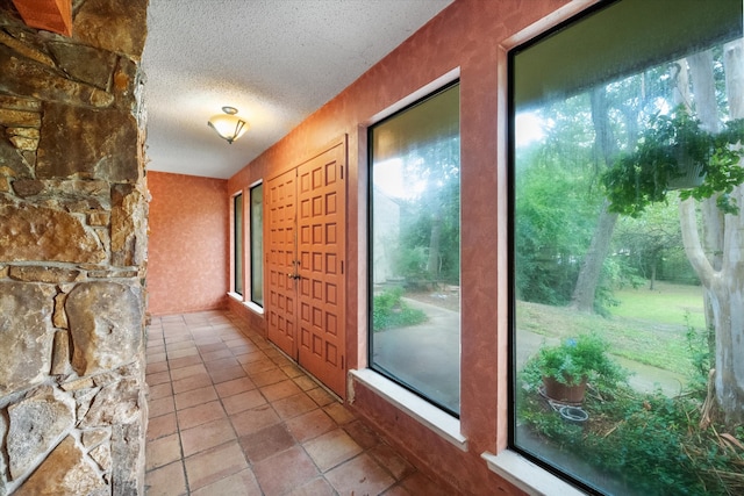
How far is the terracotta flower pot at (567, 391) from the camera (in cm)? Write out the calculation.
Edges: (543, 386), (585, 392)
True span ≈ 19.2 cm
Span in the image = √((585 − 543)² + (392 − 386)²) = 42 px
Focal length ≈ 290 px
Depth = focal length × true span ÷ span in the image = 290 × 19.2 ÷ 42 = 132.6 cm
